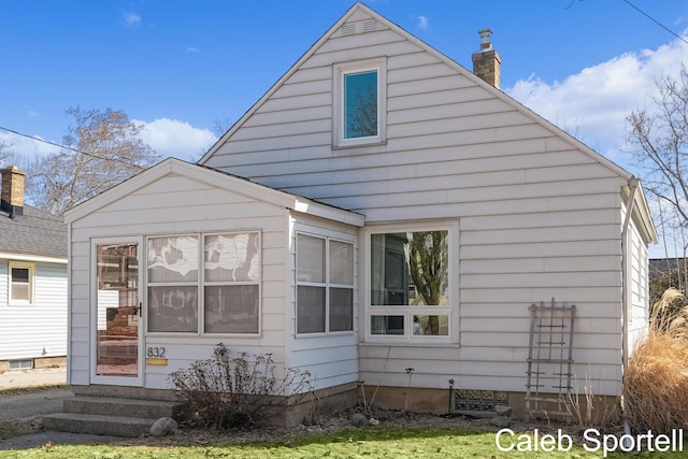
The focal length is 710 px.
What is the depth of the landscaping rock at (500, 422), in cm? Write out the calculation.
Opposite edges: (489, 421), (511, 422)
True span ≈ 26.8 cm
Span in the image = √((511 − 489)² + (422 − 421)²) = 22 px
Distance = focal length × true span ÷ span in the image = 710 × 26.8 ÷ 22 = 864.9 cm
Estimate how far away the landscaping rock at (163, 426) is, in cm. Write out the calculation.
Opposite edges: (149, 430), (178, 425)
True span ≈ 34.0 cm
Span in the image = √((178 − 149)² + (430 − 425)²) = 29 px
Distance = focal length × true span ÷ span in the image = 710 × 34.0 ÷ 29 = 832.4 cm
